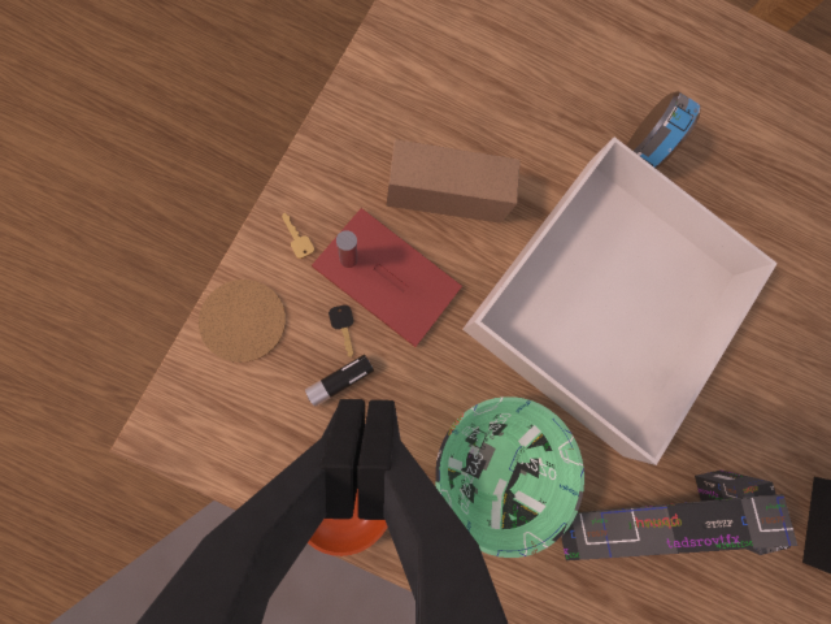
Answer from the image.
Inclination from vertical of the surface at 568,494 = 26 degrees
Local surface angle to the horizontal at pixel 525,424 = 54 degrees
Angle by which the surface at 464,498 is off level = 53 degrees
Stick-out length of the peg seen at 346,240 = 6 cm
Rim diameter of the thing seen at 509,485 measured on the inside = 14 cm
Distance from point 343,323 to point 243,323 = 10 cm
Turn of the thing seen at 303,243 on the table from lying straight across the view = 61 degrees
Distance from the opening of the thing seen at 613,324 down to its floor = 5 cm
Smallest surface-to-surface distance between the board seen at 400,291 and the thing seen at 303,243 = 1 cm
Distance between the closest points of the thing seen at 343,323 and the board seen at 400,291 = 1 cm
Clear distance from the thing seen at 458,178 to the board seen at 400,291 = 2 cm
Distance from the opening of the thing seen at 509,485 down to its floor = 6 cm
